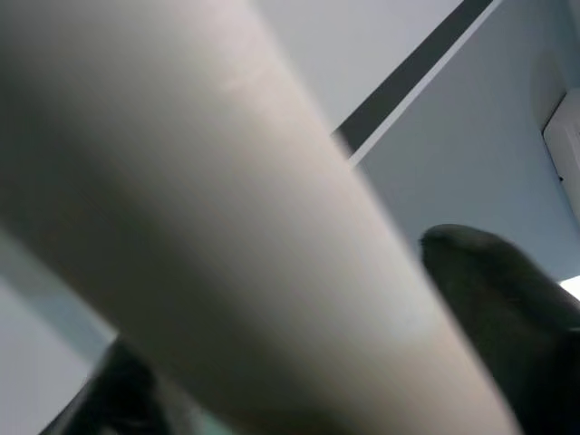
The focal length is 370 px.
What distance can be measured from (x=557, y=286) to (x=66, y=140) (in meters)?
0.085

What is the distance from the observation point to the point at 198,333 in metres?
0.061

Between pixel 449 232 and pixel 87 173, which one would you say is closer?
pixel 87 173

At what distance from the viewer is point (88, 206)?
0.191 feet

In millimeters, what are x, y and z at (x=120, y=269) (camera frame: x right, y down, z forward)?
(-29, 9, 62)

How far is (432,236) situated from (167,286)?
0.065 metres

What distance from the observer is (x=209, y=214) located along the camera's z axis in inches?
2.22

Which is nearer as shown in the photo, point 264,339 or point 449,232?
point 264,339

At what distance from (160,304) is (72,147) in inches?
1.11

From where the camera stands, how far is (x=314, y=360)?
61 mm

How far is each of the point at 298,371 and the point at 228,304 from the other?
0.016 m

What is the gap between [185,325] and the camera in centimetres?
6.1

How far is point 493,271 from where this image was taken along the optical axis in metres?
0.068

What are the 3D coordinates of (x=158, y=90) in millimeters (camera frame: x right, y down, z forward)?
(-19, -18, 54)

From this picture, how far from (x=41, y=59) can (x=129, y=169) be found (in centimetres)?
1.9

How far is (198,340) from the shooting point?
6.1 cm

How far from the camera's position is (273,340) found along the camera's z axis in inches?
2.33

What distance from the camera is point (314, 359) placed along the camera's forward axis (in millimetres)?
61

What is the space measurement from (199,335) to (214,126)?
0.034 m

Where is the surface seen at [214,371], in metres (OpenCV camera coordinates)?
(-0.013, 0.027, 0.063)

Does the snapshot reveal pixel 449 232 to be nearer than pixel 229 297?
No
